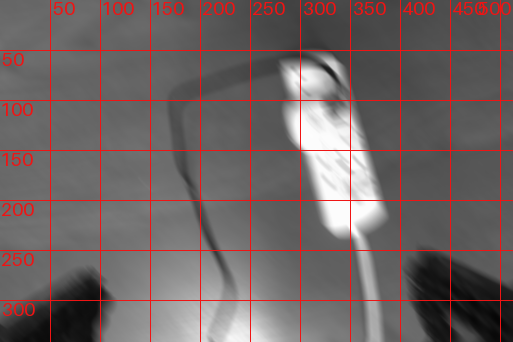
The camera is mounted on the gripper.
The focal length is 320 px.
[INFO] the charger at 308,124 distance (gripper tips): 10 inches
